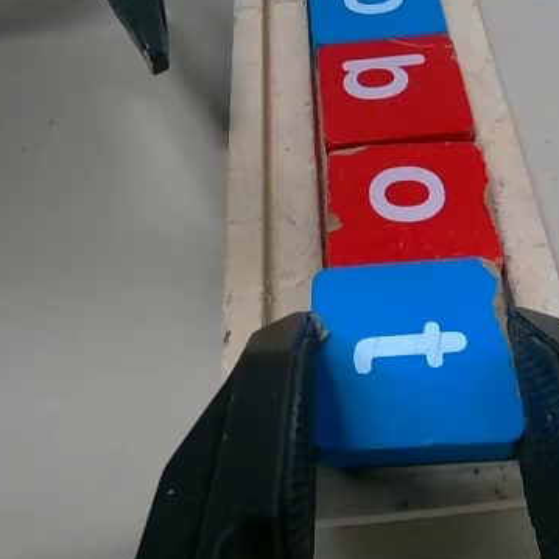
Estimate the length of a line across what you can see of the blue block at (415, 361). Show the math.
True span ~ 3.1 cm
Edge pixels: (410, 264), (422, 462)
Apparent span = sqrt((422 - 410)**2 + (462 - 264)**2) = 198 px
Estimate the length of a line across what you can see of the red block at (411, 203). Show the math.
True span ~ 2.9 cm
Edge pixels: (327, 204), (487, 203)
Apparent span = sqrt((487 - 327)**2 + (204 - 203)**2) = 160 px
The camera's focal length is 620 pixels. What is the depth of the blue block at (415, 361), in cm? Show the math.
Distance = focal length * true span / apparent span = 620 * 3.1 / 198 = 9.7 cm
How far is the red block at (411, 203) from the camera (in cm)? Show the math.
Distance = focal length * true span / apparent span = 620 * 2.9 / 160 = 11.2 cm
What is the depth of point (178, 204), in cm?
13.0
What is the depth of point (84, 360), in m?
0.113
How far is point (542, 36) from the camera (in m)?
0.151
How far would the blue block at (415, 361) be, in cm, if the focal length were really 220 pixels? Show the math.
Distance = focal length * true span / apparent span = 220 * 3.1 / 198 = 3.4 cm
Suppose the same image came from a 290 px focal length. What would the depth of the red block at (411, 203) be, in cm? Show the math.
Distance = focal length * true span / apparent span = 290 * 2.9 / 160 = 5.3 cm
